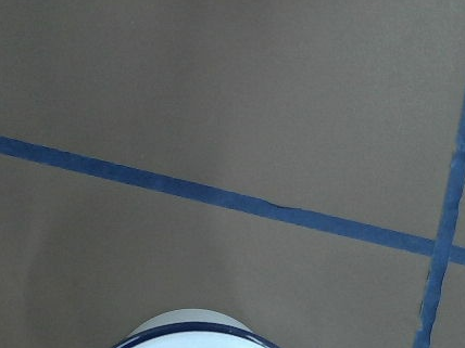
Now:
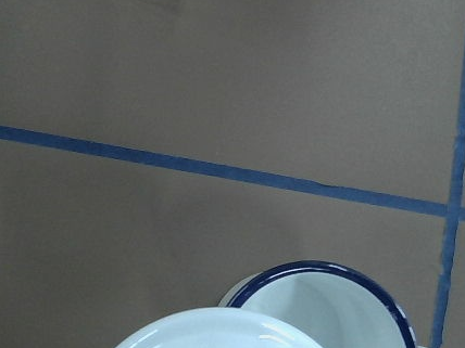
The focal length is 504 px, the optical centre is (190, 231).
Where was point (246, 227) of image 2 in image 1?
[170, 252]
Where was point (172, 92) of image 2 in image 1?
[87, 71]
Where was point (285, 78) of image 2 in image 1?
[236, 62]
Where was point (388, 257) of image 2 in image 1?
[351, 304]
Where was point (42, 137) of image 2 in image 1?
out of view
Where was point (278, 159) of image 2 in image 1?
[219, 168]
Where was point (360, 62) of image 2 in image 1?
[336, 47]
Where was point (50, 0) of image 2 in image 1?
out of view
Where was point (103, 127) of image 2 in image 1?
out of view
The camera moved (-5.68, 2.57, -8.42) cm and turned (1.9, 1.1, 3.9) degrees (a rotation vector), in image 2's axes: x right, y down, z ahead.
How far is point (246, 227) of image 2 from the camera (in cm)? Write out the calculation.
In image 1: (170, 252)
Lens distortion: small
With the camera's turn undone = (170, 252) rotated by (-1.9, -1.1, -3.9) degrees = (162, 270)
Disparity in x = 162 − 246 = -84 px
Pixels from centre = 162 − 190 = -28 px
Depth = (focal length × move right − pixels from centre × move ahead) ÷ disparity = (504 × (-5.68) − (-28) × (-8.42)) ÷ (-84) = (-2862.72 − 235.76) ÷ (-84) = -3098.48 ÷ (-84) = 36.9 cm
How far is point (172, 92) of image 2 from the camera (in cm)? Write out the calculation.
In image 1: (87, 71)
Lens distortion: small
With the camera's turn undone = (87, 71) rotated by (-1.9, -1.1, -3.9) degrees = (68, 96)
Disparity in x = 68 − 172 = -104 px
Pixels from centre = 68 − 190 = -122 px
Depth = (focal length × move right − pixels from centre × move ahead) ÷ disparity = (504 × (-5.68) − (-122) × (-8.42)) ÷ (-104) = (-2862.72 − 1027.24) ÷ (-104) = -3889.96 ÷ (-104) = 37.4 cm
